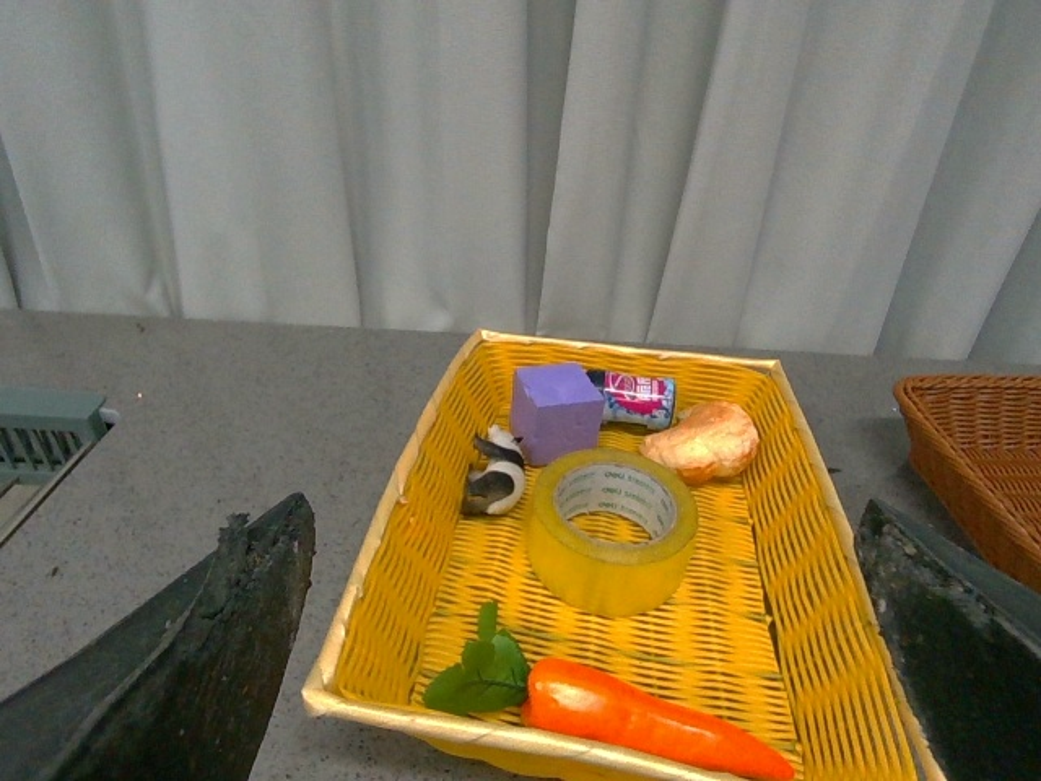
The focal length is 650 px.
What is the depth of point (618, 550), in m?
0.396
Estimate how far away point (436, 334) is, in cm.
73.1
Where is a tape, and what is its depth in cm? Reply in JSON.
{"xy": [605, 578], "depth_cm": 39.7}
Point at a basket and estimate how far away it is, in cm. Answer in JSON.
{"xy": [768, 643], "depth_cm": 40.3}
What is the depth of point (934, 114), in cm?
60.3
